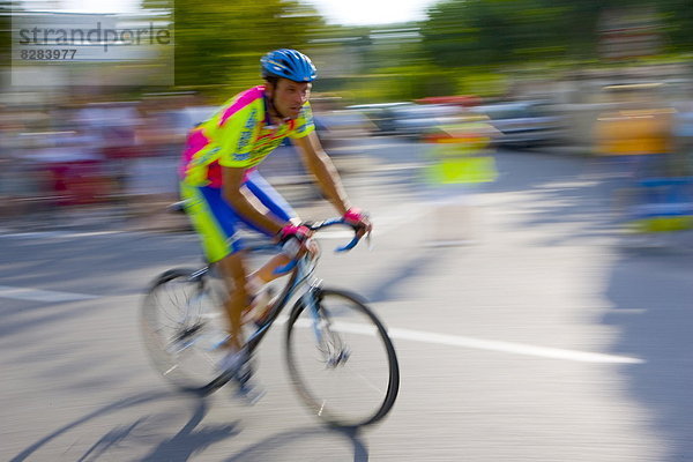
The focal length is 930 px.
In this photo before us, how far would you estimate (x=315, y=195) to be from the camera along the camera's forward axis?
44.0ft

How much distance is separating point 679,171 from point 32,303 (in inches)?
245

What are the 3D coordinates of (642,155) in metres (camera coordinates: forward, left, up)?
(9.12, -2.91, 0.74)

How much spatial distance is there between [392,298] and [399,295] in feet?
0.40

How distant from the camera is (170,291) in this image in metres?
5.17

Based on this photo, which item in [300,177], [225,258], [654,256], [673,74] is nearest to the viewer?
[225,258]

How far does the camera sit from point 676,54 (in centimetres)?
2423

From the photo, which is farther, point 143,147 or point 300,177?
point 300,177

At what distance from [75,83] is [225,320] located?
444 inches

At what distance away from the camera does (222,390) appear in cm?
509

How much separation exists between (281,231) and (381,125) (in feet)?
105

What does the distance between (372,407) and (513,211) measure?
755cm

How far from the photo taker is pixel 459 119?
31.3 ft

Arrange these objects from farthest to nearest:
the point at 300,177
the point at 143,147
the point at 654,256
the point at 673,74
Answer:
the point at 673,74 → the point at 300,177 → the point at 143,147 → the point at 654,256

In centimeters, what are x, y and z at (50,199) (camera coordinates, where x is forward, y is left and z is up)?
(1187, 379, 41)

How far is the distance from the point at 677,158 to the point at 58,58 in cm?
1301

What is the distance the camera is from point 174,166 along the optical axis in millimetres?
11633

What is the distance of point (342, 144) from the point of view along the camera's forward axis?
1609 centimetres

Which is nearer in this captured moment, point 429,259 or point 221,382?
point 221,382

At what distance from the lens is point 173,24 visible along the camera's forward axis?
18250mm

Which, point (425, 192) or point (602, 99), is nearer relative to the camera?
point (425, 192)

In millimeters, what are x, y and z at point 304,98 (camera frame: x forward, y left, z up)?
(4379, 199, 624)

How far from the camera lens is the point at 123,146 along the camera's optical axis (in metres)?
11.8
